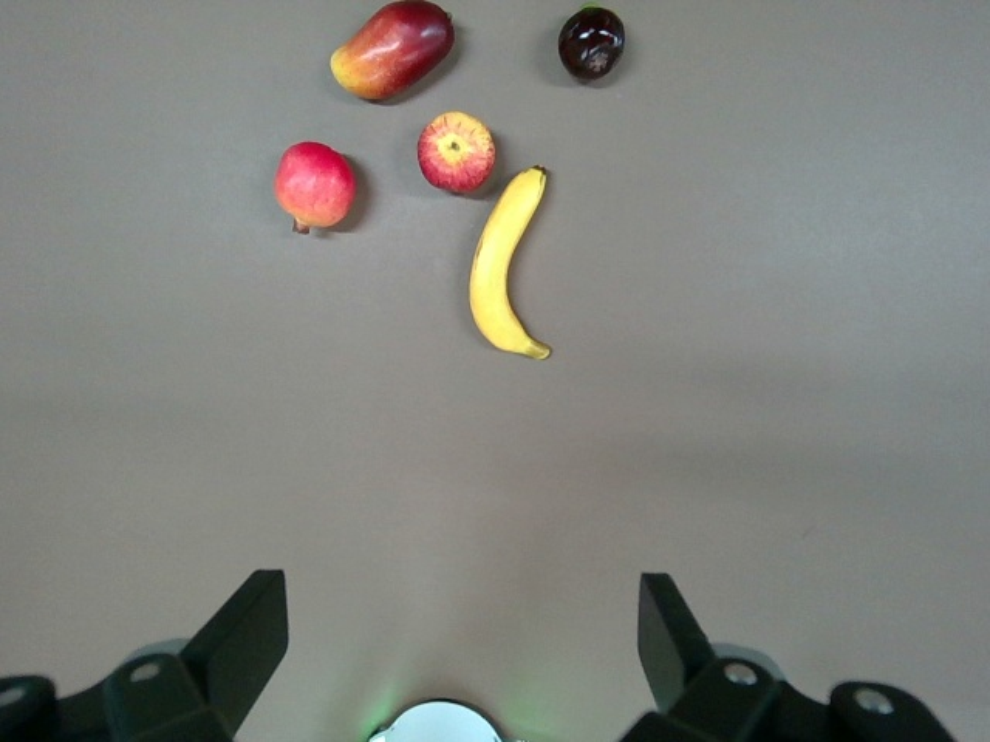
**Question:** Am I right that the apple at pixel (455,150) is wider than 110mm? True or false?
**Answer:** False

